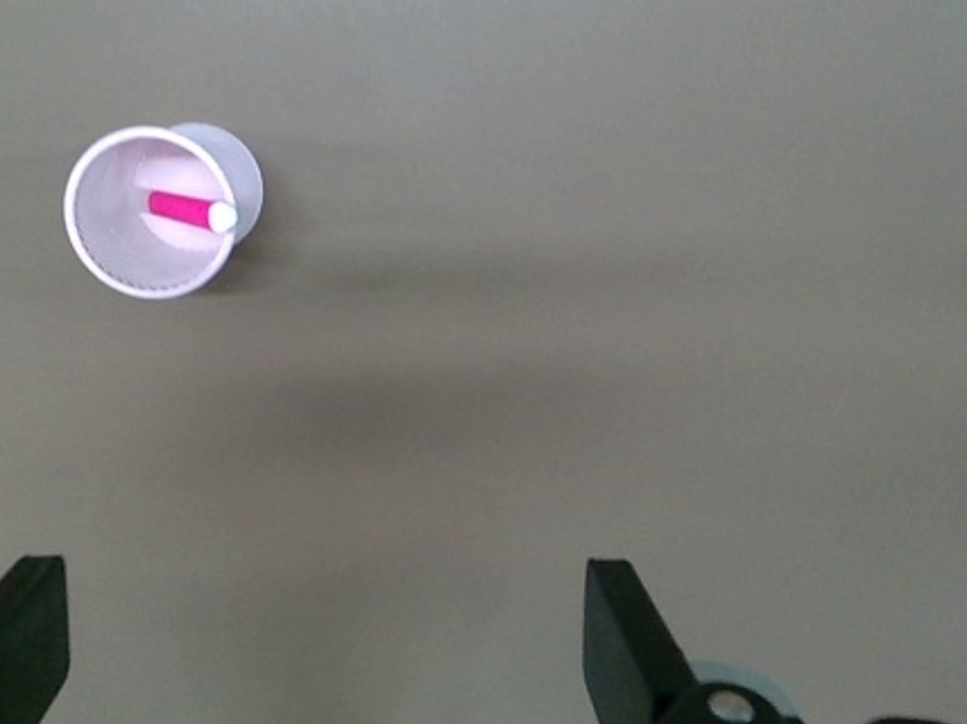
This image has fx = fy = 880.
how far ahead along the gripper direction is the marker at (189, 211)
=> 322 millimeters
how far ahead along the gripper direction is the cup at (114, 259)
=> 318 millimeters
Should the TCP slide left or right to align with the cup at (114, 259)?
=> Left
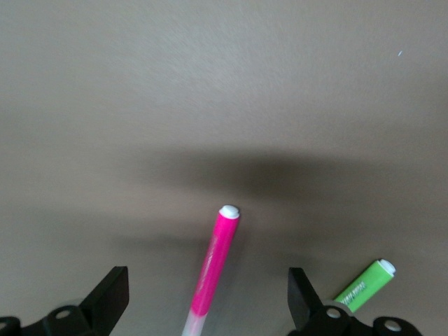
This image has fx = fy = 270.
how far ahead along the gripper direction is the pink marker at (211, 267)
=> 47 millimeters
